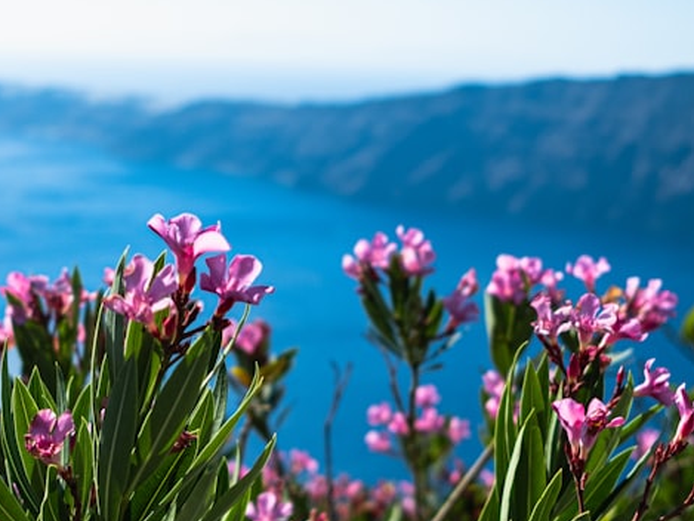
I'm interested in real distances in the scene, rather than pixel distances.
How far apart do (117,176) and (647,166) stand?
11589 mm

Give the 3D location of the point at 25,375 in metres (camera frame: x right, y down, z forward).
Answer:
(-0.47, 0.17, 1.24)

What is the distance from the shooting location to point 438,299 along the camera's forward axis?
1.44 metres

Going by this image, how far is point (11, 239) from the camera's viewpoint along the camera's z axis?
2.84 meters

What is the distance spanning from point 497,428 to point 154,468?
37 cm

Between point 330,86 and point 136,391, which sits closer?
point 136,391

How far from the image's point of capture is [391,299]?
1441mm

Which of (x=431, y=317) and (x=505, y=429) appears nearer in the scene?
(x=505, y=429)

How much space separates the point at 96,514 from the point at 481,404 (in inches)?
34.9

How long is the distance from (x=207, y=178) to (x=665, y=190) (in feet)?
30.1

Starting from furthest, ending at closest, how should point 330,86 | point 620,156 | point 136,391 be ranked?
1. point 330,86
2. point 620,156
3. point 136,391

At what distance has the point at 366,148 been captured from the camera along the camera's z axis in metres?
14.0

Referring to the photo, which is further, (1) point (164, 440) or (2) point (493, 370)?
(2) point (493, 370)

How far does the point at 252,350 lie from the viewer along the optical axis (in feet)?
5.67

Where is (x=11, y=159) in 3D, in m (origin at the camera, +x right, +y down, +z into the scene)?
(-2.34, -0.70, 5.85)

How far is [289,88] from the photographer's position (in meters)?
17.9

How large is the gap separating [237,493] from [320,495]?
177 centimetres

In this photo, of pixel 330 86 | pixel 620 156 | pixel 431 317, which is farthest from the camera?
pixel 330 86

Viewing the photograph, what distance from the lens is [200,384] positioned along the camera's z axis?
2.09ft

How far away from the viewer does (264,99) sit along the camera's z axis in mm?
15136

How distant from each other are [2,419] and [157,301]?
180 mm

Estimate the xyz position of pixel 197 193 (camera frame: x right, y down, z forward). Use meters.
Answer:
(-1.13, -0.51, 6.40)

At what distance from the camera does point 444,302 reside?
4.71ft
